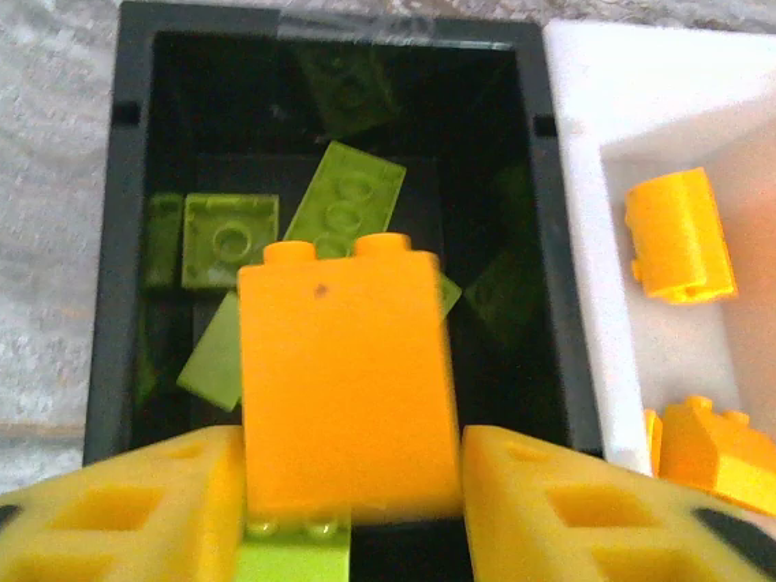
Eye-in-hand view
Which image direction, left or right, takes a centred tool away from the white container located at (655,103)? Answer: left
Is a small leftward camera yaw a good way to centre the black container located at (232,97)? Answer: yes
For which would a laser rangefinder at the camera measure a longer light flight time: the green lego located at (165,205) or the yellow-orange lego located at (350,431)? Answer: the green lego
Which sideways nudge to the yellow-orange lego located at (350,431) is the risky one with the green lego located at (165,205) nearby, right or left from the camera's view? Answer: left
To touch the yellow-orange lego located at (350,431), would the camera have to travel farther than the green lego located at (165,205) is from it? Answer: no
